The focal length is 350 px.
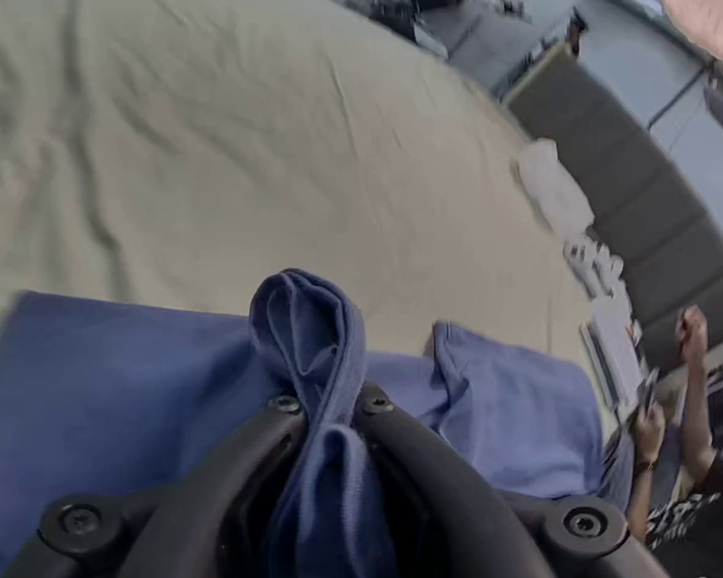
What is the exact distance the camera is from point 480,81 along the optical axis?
2.665m

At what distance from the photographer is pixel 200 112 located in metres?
0.253

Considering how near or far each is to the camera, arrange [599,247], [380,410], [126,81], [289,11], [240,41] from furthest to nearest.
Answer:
[599,247] > [289,11] > [240,41] > [126,81] > [380,410]

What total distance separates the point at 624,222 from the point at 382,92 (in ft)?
2.609

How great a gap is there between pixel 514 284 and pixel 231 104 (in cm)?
39.7

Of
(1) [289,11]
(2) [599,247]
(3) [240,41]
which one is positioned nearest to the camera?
(3) [240,41]

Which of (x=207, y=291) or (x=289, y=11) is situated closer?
(x=207, y=291)

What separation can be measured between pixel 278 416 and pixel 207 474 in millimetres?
27

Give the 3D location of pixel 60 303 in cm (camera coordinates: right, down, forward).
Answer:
(-14.4, 1.4, 12.6)

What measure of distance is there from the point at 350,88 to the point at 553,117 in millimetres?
930

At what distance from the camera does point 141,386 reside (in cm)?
12.9

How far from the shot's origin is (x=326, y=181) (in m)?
0.307

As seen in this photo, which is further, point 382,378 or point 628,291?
point 628,291

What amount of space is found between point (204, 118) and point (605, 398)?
0.641m

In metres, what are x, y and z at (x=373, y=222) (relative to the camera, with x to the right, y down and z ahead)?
(0.012, -0.062, 0.317)

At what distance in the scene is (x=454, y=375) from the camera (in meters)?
0.249

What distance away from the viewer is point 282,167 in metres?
0.281

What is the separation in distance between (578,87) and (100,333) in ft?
4.457

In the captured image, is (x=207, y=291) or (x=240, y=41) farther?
(x=240, y=41)

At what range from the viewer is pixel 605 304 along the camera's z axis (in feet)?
2.116

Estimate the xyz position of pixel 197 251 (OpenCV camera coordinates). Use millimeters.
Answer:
(-103, -21, 200)

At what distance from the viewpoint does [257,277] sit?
21.8 cm

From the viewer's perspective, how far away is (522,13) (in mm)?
1916
